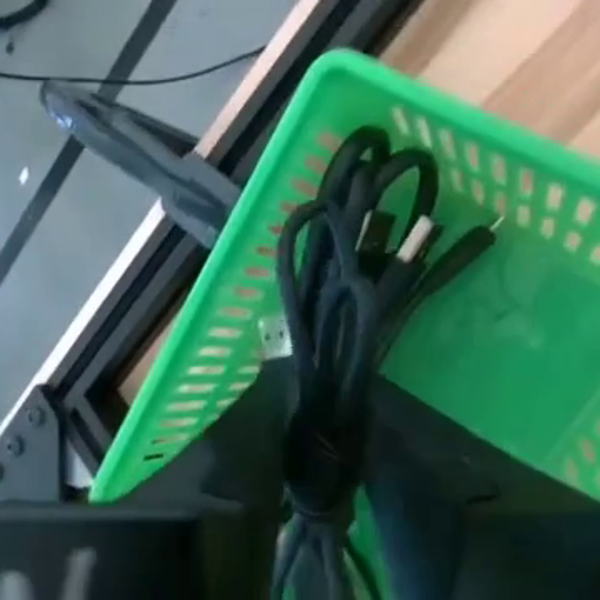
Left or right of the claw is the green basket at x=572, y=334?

Confirmed: right.

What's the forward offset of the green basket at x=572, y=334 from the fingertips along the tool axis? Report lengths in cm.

Around 4.6 cm forward.

